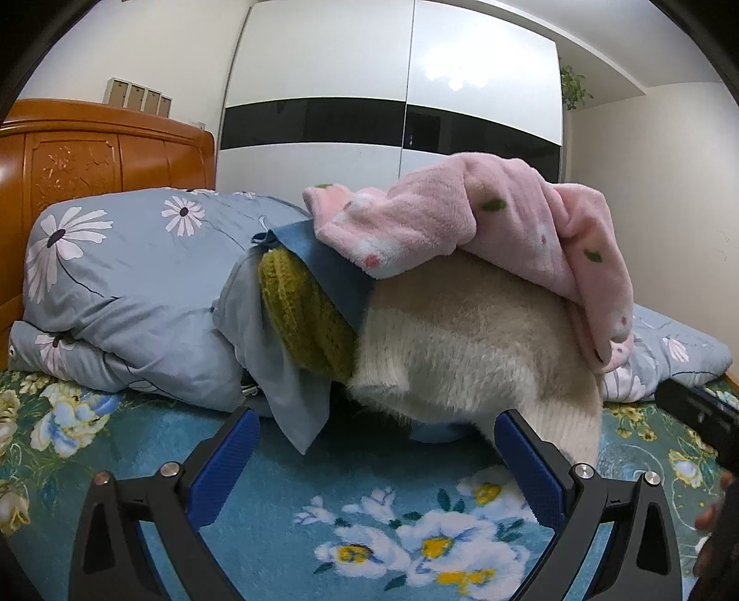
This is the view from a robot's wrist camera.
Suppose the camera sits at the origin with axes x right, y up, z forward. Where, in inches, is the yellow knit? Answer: (-1.5, -0.3, 7.5)
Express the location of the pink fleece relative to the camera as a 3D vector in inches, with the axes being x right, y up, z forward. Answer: (3.3, 3.2, 7.0)
